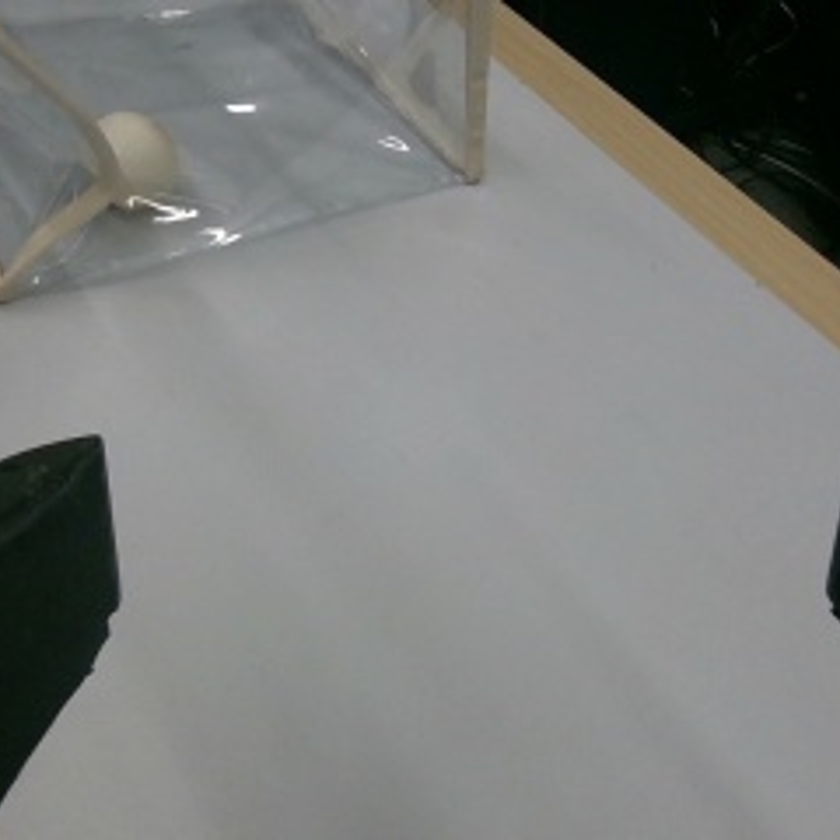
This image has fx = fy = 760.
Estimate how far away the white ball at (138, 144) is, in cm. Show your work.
Real size ~ 3.3 cm
Edges: (131, 112), (150, 194)
Size in pixels = sqrt((150 - 131)**2 + (194 - 112)**2) = 84 px
Depth = focal length * real size / size in pixels = 760 * 3.3 / 84 = 29.9 cm
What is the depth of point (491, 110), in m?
0.451
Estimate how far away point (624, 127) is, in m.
0.504
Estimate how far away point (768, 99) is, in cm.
174.2
